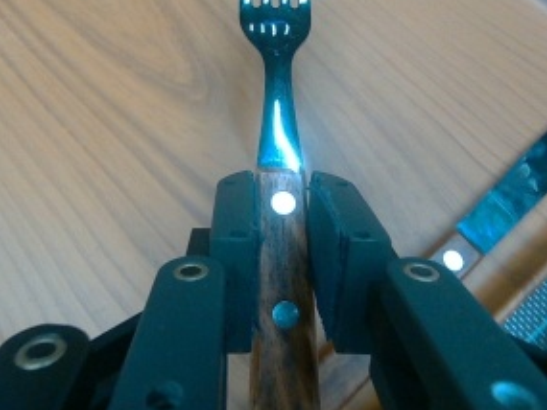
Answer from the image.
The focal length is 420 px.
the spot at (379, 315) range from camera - 8 centimetres
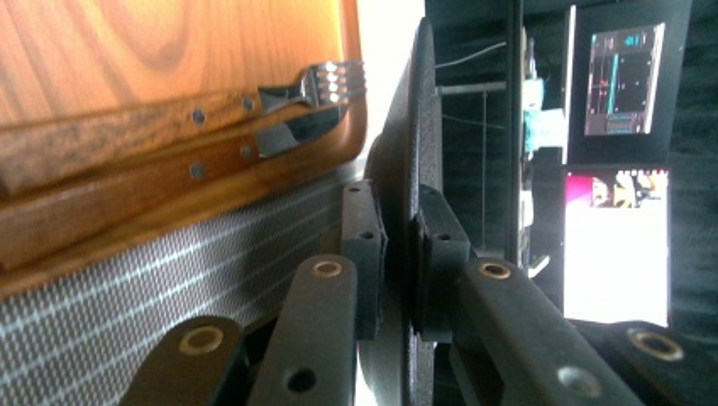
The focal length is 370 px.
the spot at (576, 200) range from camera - 150 centimetres
